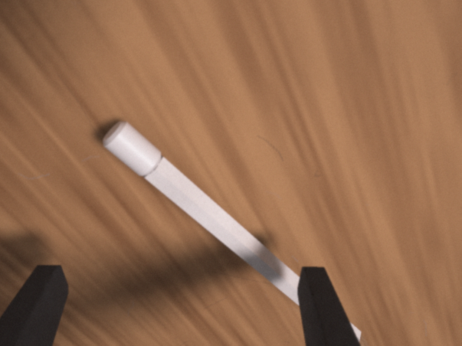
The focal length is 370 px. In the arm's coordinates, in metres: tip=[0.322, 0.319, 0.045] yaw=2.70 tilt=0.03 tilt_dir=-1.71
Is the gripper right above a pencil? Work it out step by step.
Pencil: pixel (201, 207)
Going straight down, the gripper lands at: (186, 236)
Offset right in the picture ≈ 0.005 m
Offset up in the picture ≈ 0.021 m
Picture right, in the arm's axes = (cos(yaw), sin(yaw)) = (cos(2.70), sin(2.70)) = (-0.904, 0.427)
Picture up, in the arm's axes = (-sin(yaw), cos(yaw)) = (-0.427, -0.904)
Move = offset right * picture right + offset up * picture up = 0.005 * (-0.904, 0.427) + 0.021 * (-0.427, -0.904) = (-0.013, -0.017) m
Goal = tip + move = (0.322, 0.319) + (-0.013, -0.017) = (0.309, 0.302) m
Length of the move = sqrt((-0.013)^2 + (-0.017)^2) = 0.021 m
Lined up (within 0.02 m)? 0.021 >= 0.02, so no
